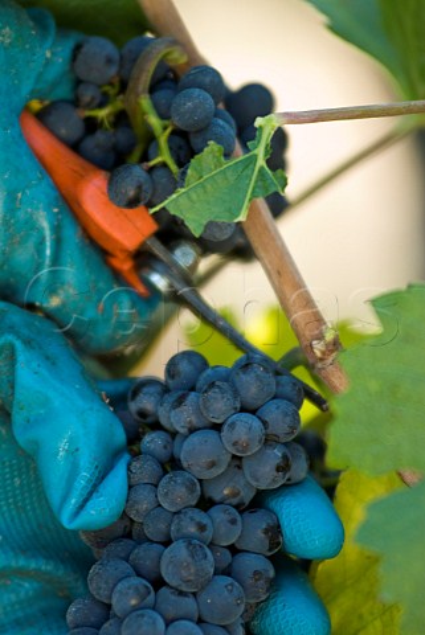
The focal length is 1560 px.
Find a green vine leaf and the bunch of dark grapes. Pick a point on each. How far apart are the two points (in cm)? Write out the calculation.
Green vine leaf: pixel (227, 181), depth ≈ 43.1 cm
Bunch of dark grapes: pixel (178, 118), depth ≈ 44.1 cm
Offset across the image ≈ 2.3 cm
Depth offset = 44.1 − 43.1 = 1.0 cm
Distance = √(offset across the image² + depth offset²) = √(2.3² + 1.0²) = 2.5 cm
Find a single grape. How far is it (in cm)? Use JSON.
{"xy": [187, 565], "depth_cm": 41.0}
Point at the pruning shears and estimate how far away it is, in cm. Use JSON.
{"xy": [123, 229], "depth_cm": 45.8}
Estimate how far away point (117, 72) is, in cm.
46.6
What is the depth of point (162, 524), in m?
0.42
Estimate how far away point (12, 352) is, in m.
0.44
